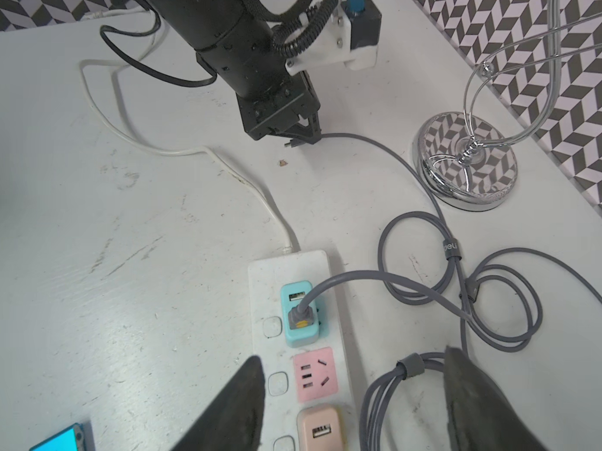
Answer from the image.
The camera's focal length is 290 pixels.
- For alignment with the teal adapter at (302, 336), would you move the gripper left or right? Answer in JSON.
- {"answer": "left"}
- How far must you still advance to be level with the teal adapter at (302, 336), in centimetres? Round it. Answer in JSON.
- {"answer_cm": 10}
